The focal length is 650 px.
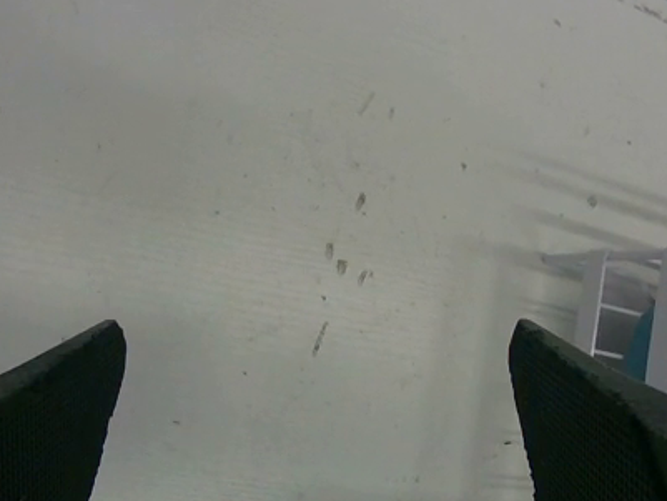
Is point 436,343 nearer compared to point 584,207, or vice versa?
point 436,343

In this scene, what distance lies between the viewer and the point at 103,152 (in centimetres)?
31.2

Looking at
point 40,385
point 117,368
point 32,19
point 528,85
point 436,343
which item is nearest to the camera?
point 40,385

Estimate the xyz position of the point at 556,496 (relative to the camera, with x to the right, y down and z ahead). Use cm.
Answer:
(4.1, 4.6, 11.8)

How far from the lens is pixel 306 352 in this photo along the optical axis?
0.343 m

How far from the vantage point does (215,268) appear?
1.077 ft

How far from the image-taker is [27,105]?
0.988 ft

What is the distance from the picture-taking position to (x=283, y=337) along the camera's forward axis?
338mm

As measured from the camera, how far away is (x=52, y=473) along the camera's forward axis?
0.378 feet

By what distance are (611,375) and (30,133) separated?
0.914 ft

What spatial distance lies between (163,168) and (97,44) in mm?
67

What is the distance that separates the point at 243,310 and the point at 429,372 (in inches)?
4.48

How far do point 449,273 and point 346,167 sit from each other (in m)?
0.087

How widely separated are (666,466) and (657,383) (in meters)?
0.246

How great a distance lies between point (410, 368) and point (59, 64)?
238 mm

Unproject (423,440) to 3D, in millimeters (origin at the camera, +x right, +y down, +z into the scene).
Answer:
(51, 107, 364)

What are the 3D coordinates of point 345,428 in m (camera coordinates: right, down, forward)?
(0.006, 0.096, 0.348)

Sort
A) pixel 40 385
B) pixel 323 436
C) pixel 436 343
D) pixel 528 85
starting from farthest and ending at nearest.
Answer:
pixel 528 85 → pixel 436 343 → pixel 323 436 → pixel 40 385

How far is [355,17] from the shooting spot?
0.364m

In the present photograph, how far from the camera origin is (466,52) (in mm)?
390

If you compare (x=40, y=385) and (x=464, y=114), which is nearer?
(x=40, y=385)

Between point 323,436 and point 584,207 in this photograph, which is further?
point 584,207

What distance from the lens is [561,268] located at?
405 mm
